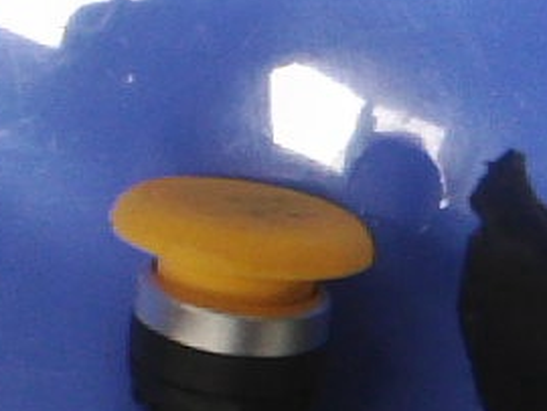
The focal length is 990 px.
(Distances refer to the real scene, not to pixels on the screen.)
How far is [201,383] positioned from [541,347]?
5.0 centimetres

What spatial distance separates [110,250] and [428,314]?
54 millimetres

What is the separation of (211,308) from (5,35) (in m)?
0.06

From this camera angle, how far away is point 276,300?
14.2 centimetres

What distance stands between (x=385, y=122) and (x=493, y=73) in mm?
20

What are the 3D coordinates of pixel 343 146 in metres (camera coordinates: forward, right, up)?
(0.170, 0.012, 0.010)

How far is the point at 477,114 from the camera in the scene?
0.17 m

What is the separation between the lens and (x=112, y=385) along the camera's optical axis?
173mm

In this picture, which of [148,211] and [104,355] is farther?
[104,355]

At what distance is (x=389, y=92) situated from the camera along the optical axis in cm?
16.9

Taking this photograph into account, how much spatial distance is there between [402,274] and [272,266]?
0.142 ft

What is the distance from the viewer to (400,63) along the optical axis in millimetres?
169

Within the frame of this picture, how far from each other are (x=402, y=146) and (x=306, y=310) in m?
0.04

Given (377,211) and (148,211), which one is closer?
(148,211)

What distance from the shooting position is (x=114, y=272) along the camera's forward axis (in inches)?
6.70

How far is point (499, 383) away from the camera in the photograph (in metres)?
0.12

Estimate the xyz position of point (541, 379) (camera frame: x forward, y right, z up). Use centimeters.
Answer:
(10.8, 2.6, -1.7)

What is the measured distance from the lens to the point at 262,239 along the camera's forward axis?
137 mm

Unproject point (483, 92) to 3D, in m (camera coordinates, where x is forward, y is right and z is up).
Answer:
(0.171, 0.035, 0.019)

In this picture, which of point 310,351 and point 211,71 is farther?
point 211,71

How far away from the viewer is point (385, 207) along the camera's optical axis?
0.17 m
